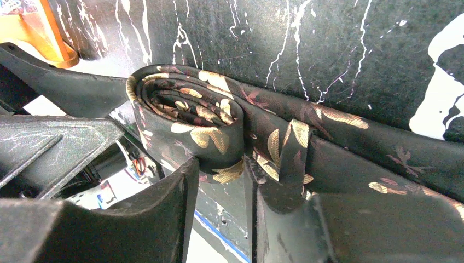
Q1. tcp to the fabric at (210, 118) along the approach axis, how far
No need to be exact.
A1. 25mm.

